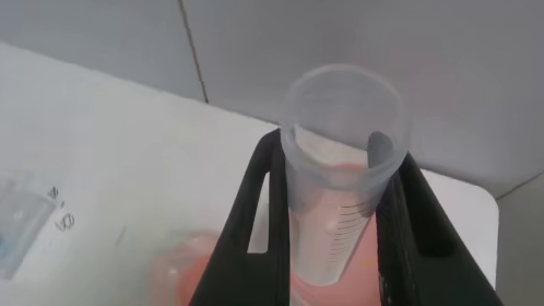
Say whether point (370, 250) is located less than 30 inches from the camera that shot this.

Yes.

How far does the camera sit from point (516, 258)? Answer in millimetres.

Approximately 468 millimetres.

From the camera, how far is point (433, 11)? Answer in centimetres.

Approximately 25.0 centimetres.

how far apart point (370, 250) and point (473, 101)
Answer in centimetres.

Approximately 18.2 centimetres.

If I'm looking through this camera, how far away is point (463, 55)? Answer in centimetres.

Approximately 27.2 centimetres.

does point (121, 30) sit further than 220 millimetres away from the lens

Yes.

